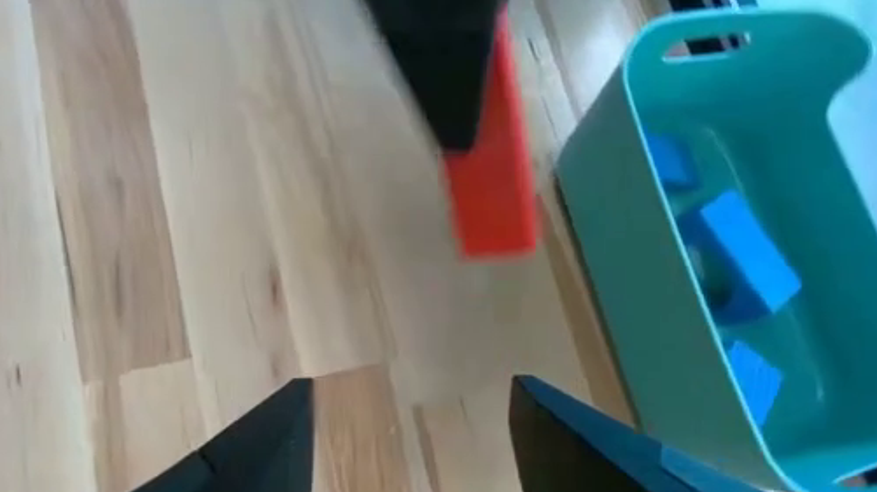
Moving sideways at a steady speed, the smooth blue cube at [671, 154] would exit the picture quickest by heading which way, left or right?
right
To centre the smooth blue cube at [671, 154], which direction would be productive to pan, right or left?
right
